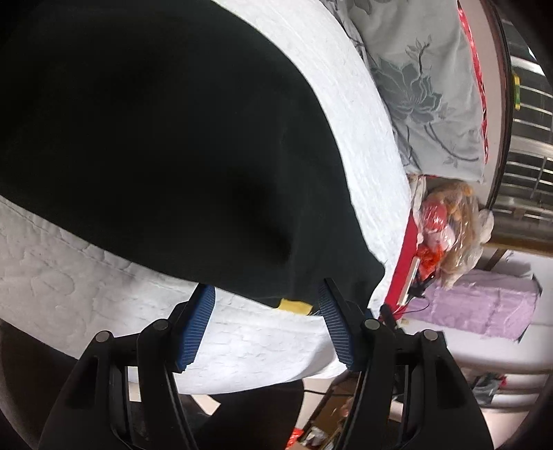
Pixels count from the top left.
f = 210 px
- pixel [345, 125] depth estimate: 21.2 cm
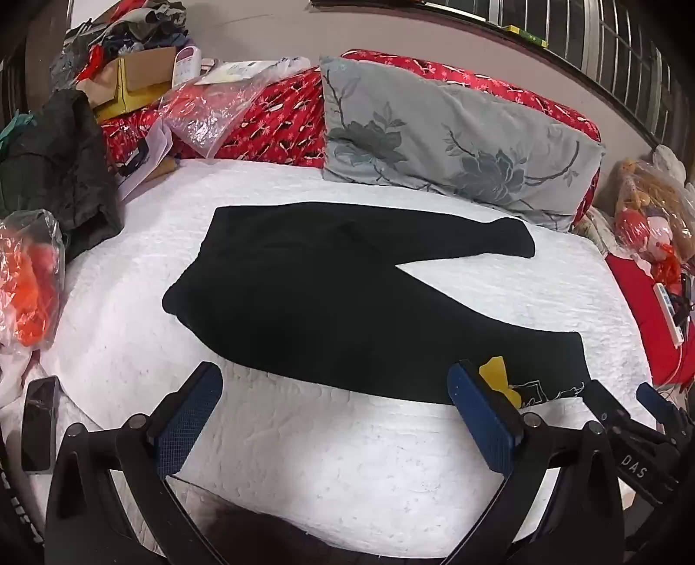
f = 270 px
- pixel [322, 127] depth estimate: 52.8 cm
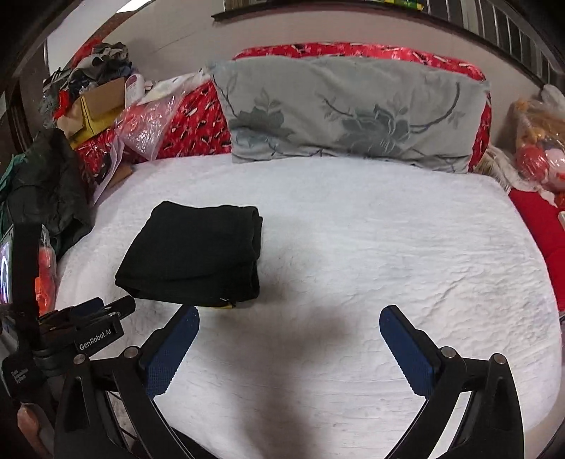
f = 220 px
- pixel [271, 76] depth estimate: 33.9 cm
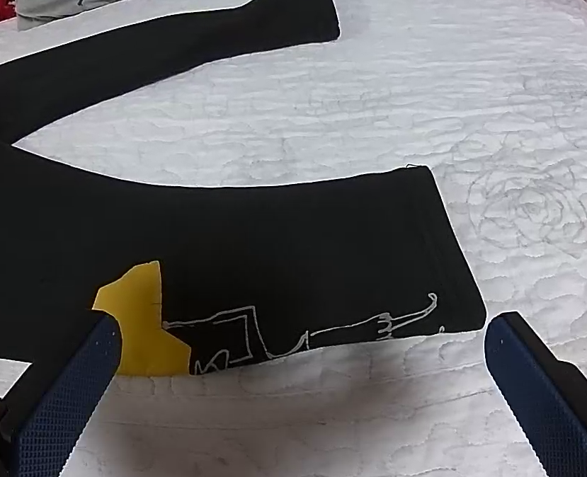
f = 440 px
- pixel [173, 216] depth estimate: 23.7 cm
